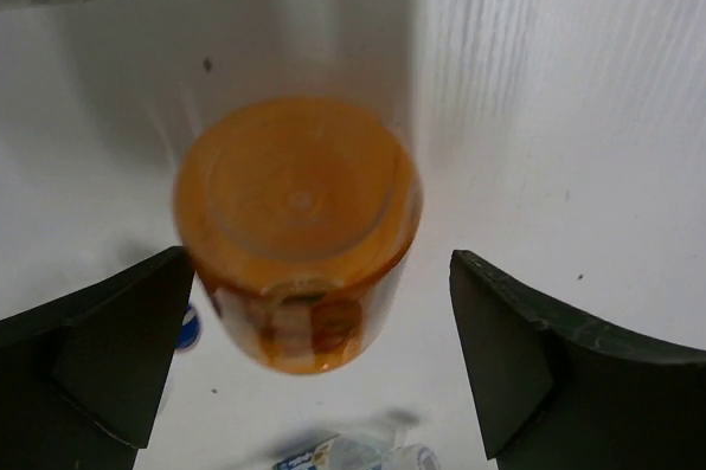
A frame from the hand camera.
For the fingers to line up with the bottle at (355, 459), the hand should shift 2.0 centimetres to the right.
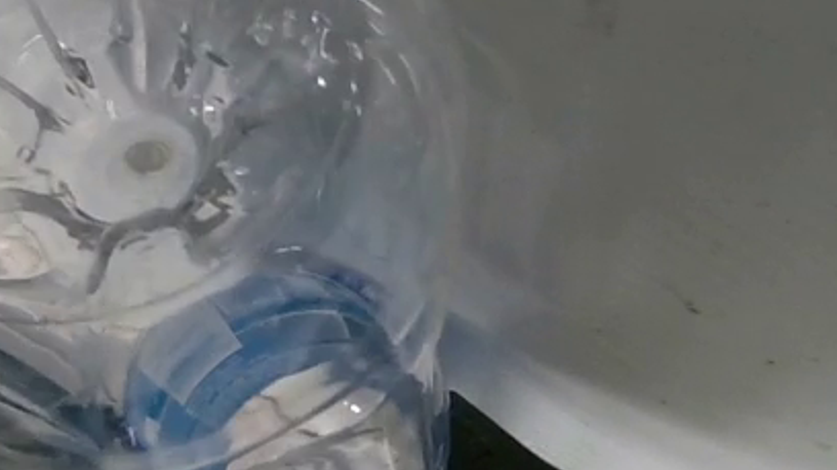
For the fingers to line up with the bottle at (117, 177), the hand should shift 1.5 centimetres to the left.
